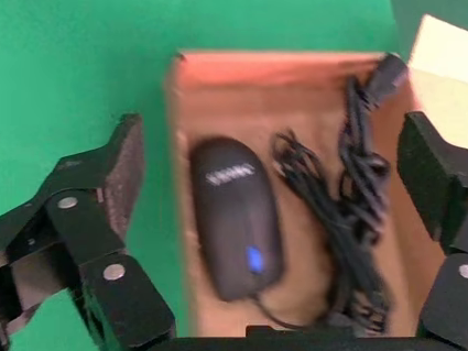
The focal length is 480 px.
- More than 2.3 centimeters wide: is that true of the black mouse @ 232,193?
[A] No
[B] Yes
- [B]
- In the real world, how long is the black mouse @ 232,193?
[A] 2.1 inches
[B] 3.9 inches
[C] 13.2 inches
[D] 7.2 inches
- [B]
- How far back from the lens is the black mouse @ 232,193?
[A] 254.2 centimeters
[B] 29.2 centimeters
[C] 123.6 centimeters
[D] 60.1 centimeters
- [B]
